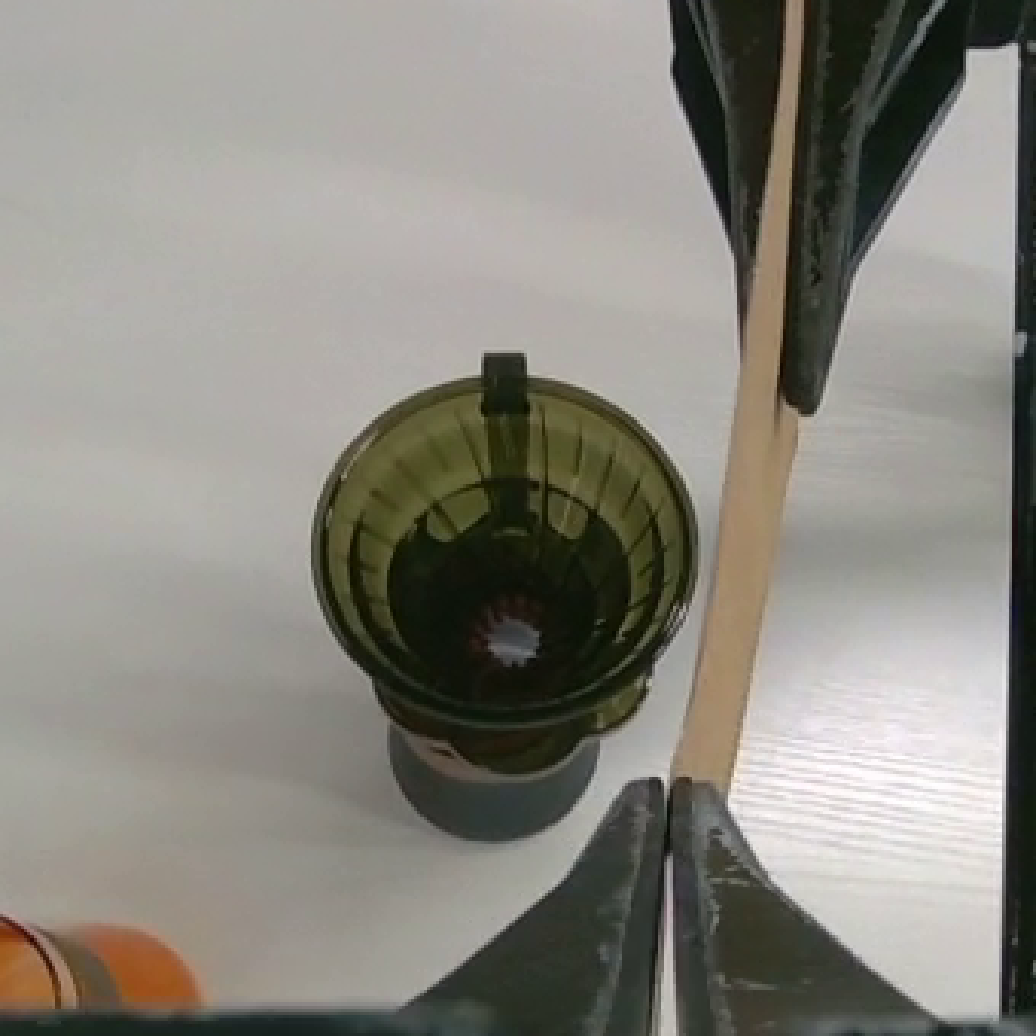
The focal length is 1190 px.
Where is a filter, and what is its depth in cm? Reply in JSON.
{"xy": [504, 534], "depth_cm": 39.1}
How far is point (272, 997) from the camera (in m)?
0.480
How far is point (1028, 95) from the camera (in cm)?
69.4
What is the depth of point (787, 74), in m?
0.163
